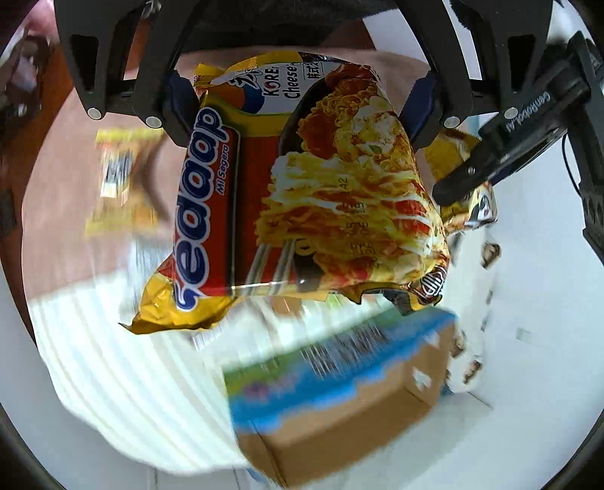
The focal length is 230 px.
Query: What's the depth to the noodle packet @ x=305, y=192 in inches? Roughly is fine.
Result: 3 inches
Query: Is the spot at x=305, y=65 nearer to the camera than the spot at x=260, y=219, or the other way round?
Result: The spot at x=260, y=219
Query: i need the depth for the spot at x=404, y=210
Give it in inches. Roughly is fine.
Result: 3 inches
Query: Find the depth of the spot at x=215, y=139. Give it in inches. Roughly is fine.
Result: 3 inches
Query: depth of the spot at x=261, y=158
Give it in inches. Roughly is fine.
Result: 3 inches
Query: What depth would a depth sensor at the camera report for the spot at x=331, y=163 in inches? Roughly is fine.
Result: 3 inches
